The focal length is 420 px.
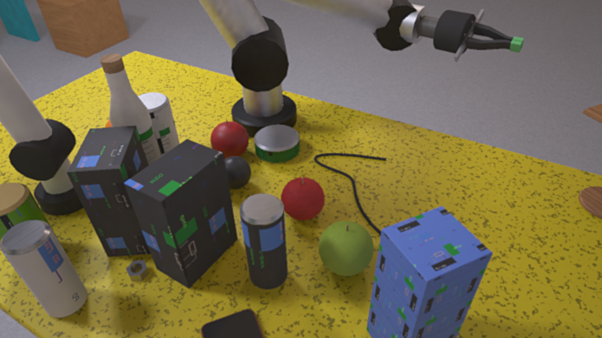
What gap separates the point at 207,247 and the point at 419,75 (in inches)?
85.42

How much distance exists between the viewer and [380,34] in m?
0.950

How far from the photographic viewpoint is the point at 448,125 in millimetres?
2069

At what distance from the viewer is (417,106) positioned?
2.211m

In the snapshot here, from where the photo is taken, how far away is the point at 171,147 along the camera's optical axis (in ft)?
2.507

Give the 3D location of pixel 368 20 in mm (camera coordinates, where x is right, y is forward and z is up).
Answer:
(141, 906, 314)

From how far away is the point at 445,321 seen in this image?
0.431 meters

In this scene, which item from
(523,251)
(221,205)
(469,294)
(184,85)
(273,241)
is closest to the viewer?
(469,294)

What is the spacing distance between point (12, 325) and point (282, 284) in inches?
45.10

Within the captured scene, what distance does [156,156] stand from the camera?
0.703m

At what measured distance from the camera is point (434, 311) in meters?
0.401

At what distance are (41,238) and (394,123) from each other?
0.657 meters

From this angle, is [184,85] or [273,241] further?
[184,85]

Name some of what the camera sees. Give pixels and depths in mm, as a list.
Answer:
- ball [237, 172]: 691 mm
- box [423, 288]: 366 mm
- nut [136, 267]: 592 mm

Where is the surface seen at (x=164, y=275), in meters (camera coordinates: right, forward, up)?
(-0.193, 0.588, -0.150)

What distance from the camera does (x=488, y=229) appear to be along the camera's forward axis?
64.6 cm

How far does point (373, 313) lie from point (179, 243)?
0.812 feet

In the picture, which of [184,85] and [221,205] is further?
[184,85]
